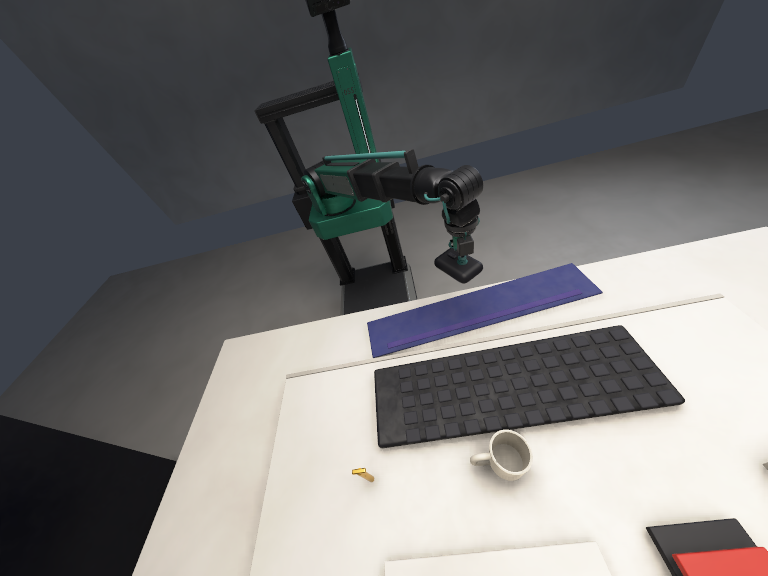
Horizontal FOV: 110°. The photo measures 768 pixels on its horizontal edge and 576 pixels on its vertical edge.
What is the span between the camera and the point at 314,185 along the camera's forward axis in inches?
40.12

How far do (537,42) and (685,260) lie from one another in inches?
120.10

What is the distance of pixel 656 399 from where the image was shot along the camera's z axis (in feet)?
1.69

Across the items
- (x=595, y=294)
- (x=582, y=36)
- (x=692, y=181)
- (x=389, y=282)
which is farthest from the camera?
(x=582, y=36)

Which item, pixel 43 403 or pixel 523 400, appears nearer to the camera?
pixel 523 400

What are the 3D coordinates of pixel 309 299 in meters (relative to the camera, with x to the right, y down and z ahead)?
(-0.580, 0.090, 2.097)

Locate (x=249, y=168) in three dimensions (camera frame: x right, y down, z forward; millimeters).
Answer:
(-1632, -1450, 3269)

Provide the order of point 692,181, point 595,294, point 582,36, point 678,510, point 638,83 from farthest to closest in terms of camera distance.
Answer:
point 638,83
point 582,36
point 692,181
point 595,294
point 678,510

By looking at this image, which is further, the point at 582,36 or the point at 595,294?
the point at 582,36

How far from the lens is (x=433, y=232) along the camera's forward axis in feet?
7.54

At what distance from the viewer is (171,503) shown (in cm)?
63.6

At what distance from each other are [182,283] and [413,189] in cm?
295.3

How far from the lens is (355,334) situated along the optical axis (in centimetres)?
84.2

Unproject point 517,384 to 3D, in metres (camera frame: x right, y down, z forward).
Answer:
(0.289, 0.209, 0.583)

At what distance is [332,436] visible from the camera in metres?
0.63

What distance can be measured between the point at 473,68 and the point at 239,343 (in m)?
3.33

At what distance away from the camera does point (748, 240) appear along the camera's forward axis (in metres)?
0.74

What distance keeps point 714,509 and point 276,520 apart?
75.4 centimetres

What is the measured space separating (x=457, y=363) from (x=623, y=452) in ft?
1.07

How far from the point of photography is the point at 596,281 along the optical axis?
0.77 m

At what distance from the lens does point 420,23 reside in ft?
8.10

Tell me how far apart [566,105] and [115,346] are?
5.07m

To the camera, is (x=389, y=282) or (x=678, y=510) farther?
(x=389, y=282)
